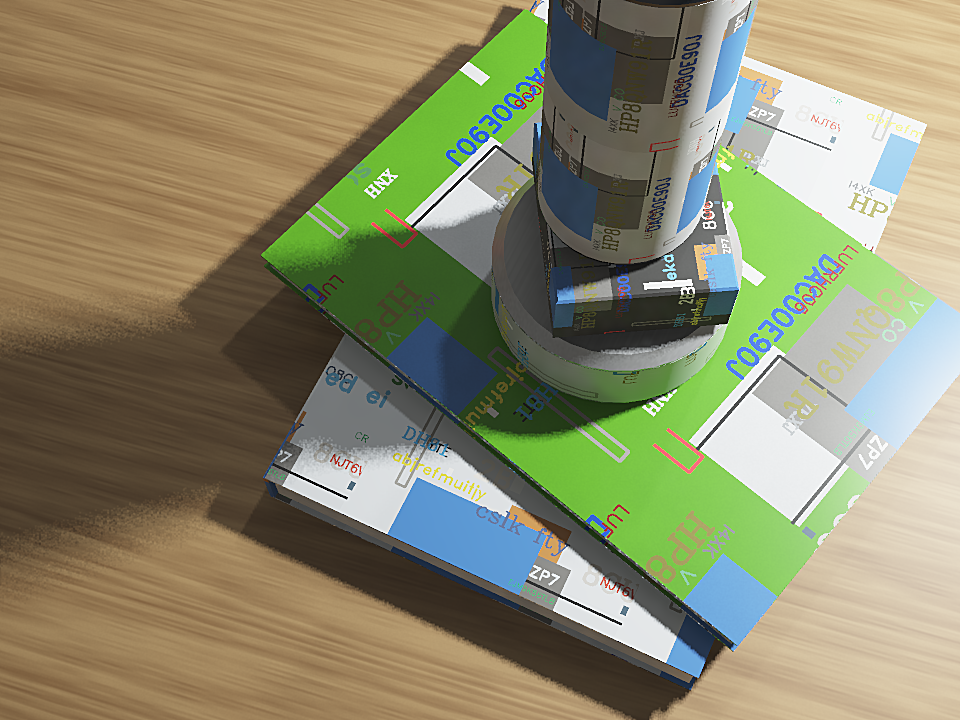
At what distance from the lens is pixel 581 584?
0.48 m

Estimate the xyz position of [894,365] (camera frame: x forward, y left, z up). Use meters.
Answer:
(0.504, -0.145, -0.002)

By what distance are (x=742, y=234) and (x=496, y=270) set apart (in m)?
0.10

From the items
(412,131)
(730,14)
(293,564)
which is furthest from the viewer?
(412,131)

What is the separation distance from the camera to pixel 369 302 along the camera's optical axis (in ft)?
1.69

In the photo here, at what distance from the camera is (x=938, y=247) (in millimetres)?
557

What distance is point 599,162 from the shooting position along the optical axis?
0.40 meters

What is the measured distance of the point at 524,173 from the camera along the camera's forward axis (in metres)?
0.54

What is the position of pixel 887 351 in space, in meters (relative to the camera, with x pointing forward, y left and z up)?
(0.506, -0.143, 0.003)

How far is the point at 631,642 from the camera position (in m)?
0.47

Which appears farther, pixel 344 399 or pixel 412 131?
pixel 412 131

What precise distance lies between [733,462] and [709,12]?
7.62 inches

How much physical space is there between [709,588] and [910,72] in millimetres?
249

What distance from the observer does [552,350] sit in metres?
0.47

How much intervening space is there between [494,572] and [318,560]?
0.07m

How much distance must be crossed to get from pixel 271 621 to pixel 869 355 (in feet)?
0.75

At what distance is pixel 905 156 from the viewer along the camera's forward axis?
21.67 inches

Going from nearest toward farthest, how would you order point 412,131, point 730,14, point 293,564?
point 730,14 < point 293,564 < point 412,131

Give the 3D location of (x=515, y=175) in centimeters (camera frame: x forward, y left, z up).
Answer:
(53.7, -1.3, 6.9)

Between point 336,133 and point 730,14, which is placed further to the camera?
point 336,133

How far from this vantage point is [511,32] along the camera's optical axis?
1.852 feet

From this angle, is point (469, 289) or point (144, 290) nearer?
point (469, 289)

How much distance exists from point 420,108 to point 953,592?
0.26m
